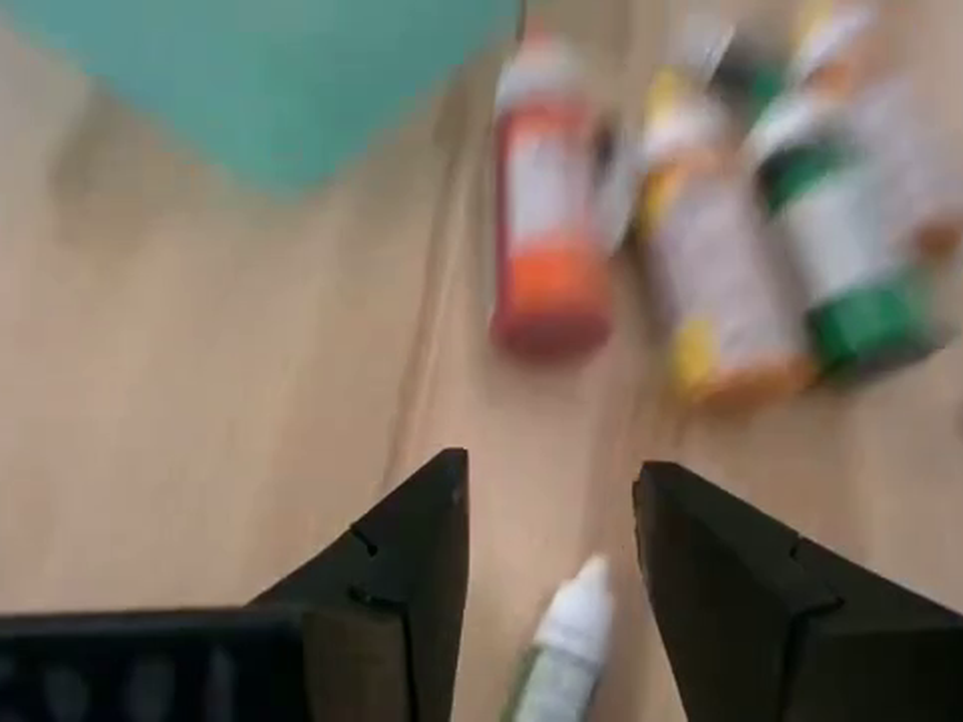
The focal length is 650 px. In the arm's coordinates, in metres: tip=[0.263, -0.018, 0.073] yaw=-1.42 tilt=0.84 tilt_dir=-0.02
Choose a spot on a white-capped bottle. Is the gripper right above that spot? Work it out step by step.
White-capped bottle: pixel (560, 642)
Going straight down, the gripper lands at: (488, 562)
Offset right in the picture ≈ 0.017 m
Offset up in the picture ≈ -0.020 m
Picture right, in the arm's axes = (cos(yaw), sin(yaw)) = (cos(-1.42), sin(-1.42)) = (0.150, -0.989)
Picture up, in the arm's axes = (-sin(yaw), cos(yaw)) = (0.989, 0.150)
Move = offset right × picture right + offset up × picture up = 0.017 × (0.150, -0.989) + (-0.020) × (0.989, 0.150) = (-0.017, -0.020) m
New position = tip + move = (0.263, -0.018) + (-0.017, -0.020) = (0.246, -0.038) m
Length of the move = √((-0.017)² + (-0.020)²) = 0.026 m
Lined up (within 0.02 m)? 0.026 ≥ 0.02, so no
